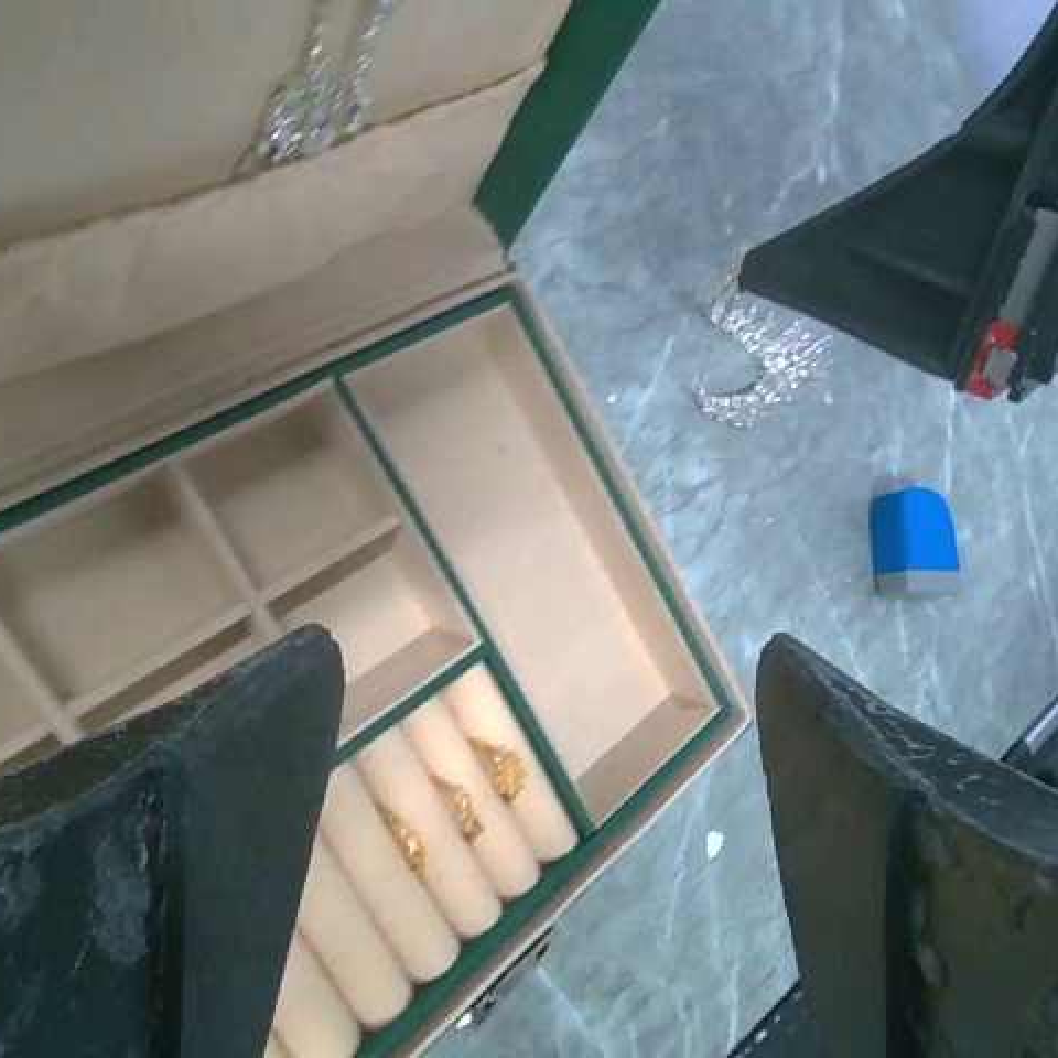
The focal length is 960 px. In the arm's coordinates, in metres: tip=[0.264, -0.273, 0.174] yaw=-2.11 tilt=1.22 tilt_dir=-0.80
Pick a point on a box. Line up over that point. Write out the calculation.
Box: pixel (115, 408)
Spot straight below the gripper: (301, 691)
Offset right in the image: about -0.051 m
Offset up in the image: about 0.062 m
Image right, in the arm's axes = (cos(yaw), sin(yaw)) = (cos(-2.11), sin(-2.11)) = (-0.513, -0.858)
Image up, in the arm's axes = (-sin(yaw), cos(yaw)) = (0.858, -0.513)
Move = offset right * image right + offset up * image up = -0.051 * (-0.513, -0.858) + 0.062 * (0.858, -0.513) = (0.079, 0.012) m
Target = tip + move = (0.264, -0.273) + (0.079, 0.012) = (0.343, -0.261) m
Distance to move = sqrt(0.079^2 + 0.012^2) = 0.080 m
Lined up already (within 0.02 m)? 0.080 >= 0.02, so no
